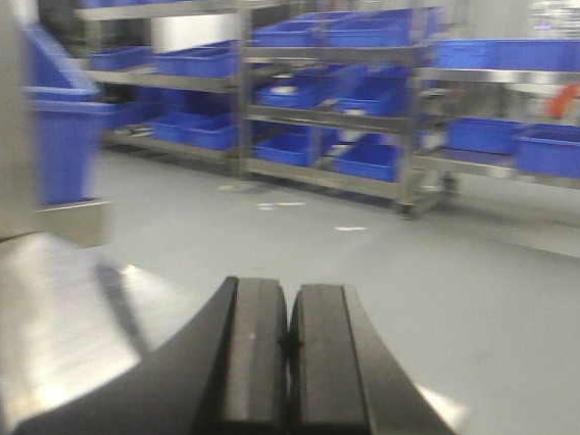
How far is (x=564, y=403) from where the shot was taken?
4.515 ft

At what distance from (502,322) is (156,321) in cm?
149.6

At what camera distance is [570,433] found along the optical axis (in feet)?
4.198

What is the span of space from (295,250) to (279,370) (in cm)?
218.1

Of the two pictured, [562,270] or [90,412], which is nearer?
[90,412]

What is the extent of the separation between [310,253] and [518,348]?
91.2 cm

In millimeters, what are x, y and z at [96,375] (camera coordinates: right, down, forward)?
(-140, 114, 368)

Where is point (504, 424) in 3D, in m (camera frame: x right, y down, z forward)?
(0.541, 0.520, 1.317)

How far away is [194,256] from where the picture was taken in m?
2.202

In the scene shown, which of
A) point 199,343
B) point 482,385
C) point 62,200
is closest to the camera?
point 199,343

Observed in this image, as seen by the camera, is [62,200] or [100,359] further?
[62,200]

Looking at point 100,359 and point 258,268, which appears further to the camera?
point 258,268

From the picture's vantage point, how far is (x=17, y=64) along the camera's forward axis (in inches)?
21.04

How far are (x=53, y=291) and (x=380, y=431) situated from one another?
46.8 centimetres

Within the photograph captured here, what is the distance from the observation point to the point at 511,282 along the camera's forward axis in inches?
75.76

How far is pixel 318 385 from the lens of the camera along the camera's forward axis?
0.264 feet

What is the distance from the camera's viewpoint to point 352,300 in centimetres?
10.7

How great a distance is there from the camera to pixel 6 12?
517 millimetres

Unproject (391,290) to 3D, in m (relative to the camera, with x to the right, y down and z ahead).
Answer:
(0.379, 0.272, 1.909)

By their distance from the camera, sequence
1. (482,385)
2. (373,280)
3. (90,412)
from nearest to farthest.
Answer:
1. (90,412)
2. (482,385)
3. (373,280)

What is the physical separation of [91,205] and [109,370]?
0.449 metres

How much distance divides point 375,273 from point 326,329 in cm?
196.9

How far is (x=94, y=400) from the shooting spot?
0.230 feet
